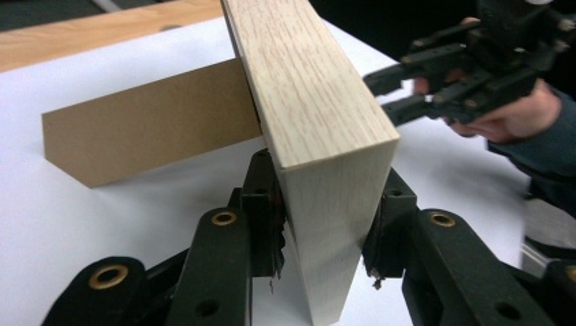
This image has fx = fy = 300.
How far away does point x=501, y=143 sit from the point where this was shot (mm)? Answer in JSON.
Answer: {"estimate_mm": 294}
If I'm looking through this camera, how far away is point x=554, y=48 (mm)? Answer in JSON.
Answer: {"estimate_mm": 198}
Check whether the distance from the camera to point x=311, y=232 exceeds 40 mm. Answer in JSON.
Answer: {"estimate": true}
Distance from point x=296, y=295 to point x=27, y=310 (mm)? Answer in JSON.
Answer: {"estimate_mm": 166}
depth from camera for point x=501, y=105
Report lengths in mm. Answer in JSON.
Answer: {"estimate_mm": 221}
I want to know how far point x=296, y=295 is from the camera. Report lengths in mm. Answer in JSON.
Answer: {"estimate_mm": 218}
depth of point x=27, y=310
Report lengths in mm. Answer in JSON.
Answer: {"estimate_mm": 171}
